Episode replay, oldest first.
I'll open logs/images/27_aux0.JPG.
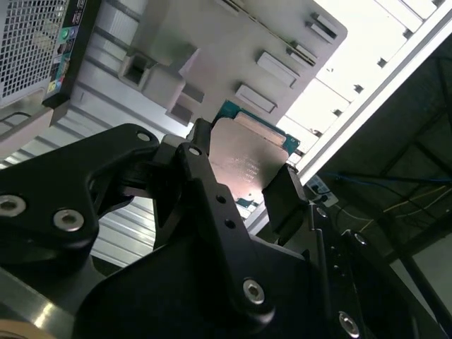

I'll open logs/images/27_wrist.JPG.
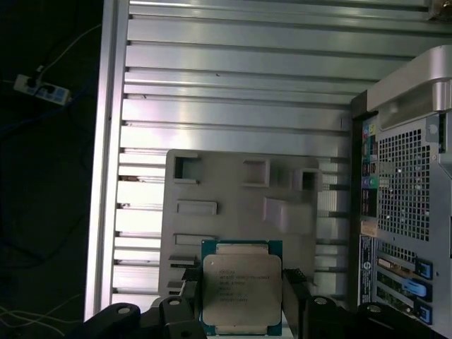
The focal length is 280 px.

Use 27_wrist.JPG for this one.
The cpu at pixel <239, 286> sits 0.14m from the camera.
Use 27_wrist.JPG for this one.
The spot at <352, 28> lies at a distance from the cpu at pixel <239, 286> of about 0.43m.
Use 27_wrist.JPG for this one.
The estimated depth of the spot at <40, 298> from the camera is 1.19m.
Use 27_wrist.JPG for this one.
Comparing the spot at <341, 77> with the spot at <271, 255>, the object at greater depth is the spot at <341, 77>.
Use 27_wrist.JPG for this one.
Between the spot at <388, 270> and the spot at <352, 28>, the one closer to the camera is the spot at <388, 270>.
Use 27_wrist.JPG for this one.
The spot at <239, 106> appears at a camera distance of 0.41m.
